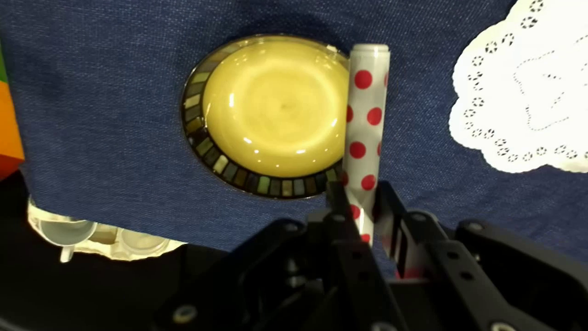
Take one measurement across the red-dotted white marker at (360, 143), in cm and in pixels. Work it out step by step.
Real span ~ 1.6 cm
Opposite edges: (345, 142), (380, 145)
Span in pixels = sqrt((380 - 345)**2 + (145 - 142)**2) = 35 px
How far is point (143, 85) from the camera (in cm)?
36.8
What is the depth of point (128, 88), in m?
0.370
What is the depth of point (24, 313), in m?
0.615
